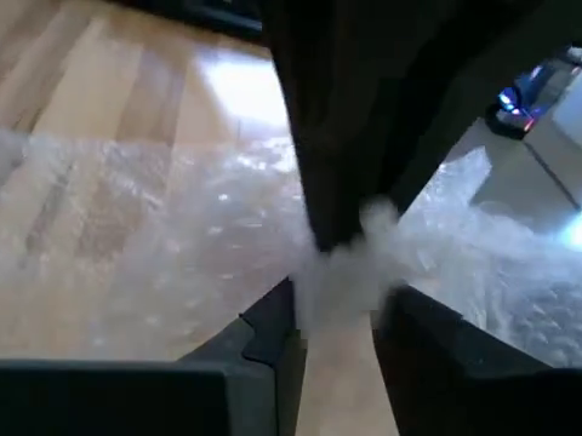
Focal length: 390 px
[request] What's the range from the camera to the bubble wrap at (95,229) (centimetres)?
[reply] 23.9
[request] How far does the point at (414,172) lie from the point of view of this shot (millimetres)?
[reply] 97
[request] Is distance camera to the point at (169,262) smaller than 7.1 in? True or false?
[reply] False.
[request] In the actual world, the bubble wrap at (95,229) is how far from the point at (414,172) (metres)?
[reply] 0.206
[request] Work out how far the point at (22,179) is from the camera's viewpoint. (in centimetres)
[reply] 24.7
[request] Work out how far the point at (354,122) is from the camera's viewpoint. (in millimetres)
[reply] 89
